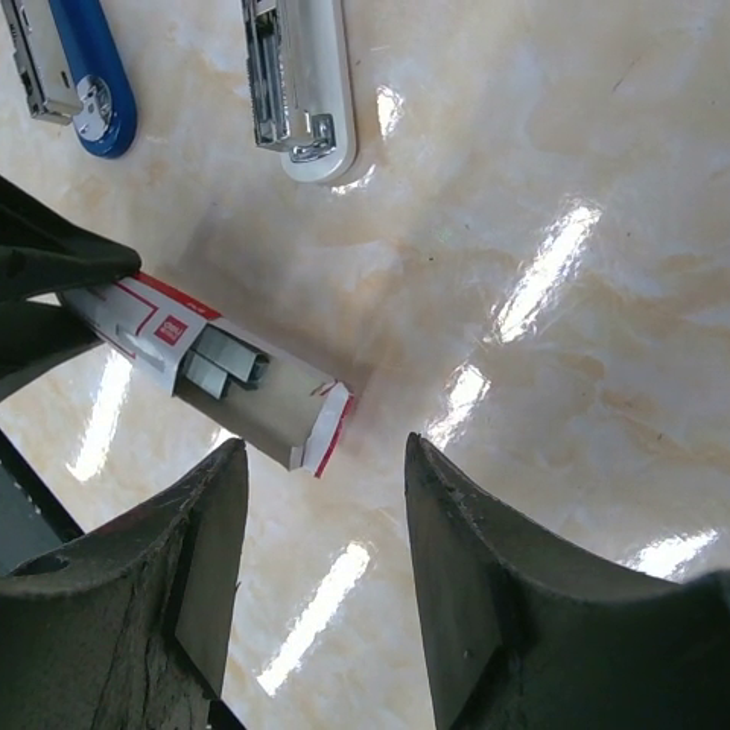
How far off are the gripper fingertips from the box near [289, 414]?
2.7 inches
The blue stapler near [66, 57], left or right of the fingertips, and how much?
left by 4.7 inches
how far do I still have to push forward to be even with the blue stapler near [66, 57]
7.9 inches
